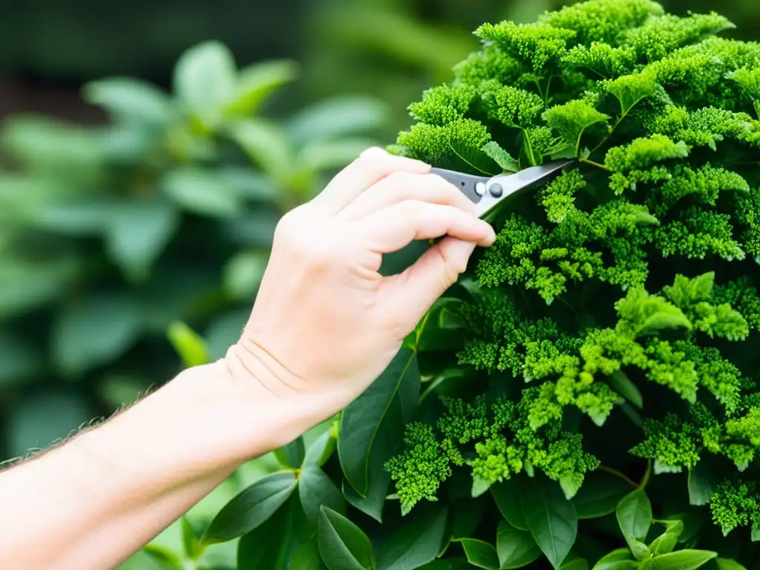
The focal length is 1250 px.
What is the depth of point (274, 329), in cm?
59.4
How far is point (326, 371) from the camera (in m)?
0.587
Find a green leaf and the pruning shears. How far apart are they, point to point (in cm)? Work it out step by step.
Green leaf: at (378, 420), depth ≈ 61.6 cm
Pruning shears: at (499, 184), depth ≈ 58.8 cm
Gap across the image ≈ 12.7 cm
Depth gap = 61.6 − 58.8 = 2.8 cm
Total distance = √(gap across the image² + depth gap²) = √(12.7² + 2.8²) = 13.0 cm
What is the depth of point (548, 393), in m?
0.559
